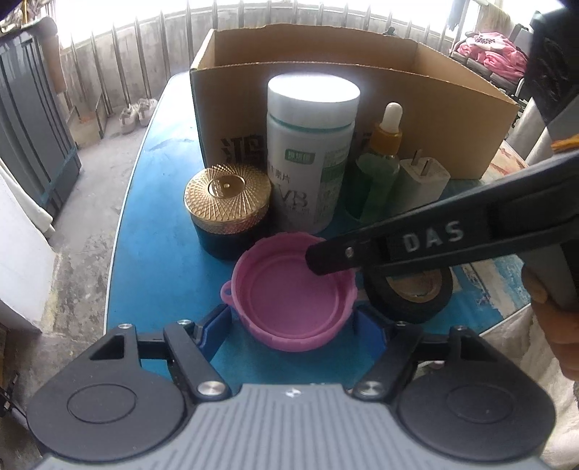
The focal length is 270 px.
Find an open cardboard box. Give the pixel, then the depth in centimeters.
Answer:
(452, 108), 17.5 centimeters

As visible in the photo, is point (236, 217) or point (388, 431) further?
point (236, 217)

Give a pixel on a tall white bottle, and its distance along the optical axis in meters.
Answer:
(311, 159), 0.138 meters

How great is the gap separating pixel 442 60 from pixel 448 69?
0.020 metres

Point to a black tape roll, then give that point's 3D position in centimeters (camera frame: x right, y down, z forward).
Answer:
[409, 299], at (7.2, 3.7, 15.1)

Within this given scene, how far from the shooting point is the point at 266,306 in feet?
0.440

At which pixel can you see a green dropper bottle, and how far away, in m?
(380,162), 0.168 m

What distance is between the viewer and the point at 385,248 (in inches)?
3.88

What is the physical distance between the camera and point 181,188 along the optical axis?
0.226 m

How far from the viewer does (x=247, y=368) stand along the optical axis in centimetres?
13.5

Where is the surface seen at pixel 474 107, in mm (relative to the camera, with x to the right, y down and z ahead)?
(160, -115, 174)

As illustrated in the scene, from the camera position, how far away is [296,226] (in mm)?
184

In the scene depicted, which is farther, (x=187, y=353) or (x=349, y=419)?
(x=187, y=353)

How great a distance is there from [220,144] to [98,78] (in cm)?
186.4

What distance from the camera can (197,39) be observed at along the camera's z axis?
1.220 m

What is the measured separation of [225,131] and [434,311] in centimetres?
17.7

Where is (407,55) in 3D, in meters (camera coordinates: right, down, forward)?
(0.179, -0.281, 0.314)

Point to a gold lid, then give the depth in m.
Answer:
(227,202), 0.157 m

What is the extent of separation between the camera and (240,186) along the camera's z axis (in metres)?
0.166

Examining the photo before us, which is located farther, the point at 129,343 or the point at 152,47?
the point at 152,47

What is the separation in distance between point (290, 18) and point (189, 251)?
165.3 cm

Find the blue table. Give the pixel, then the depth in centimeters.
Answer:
(159,253), 18.2 centimeters

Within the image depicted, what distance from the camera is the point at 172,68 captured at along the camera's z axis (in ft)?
4.355
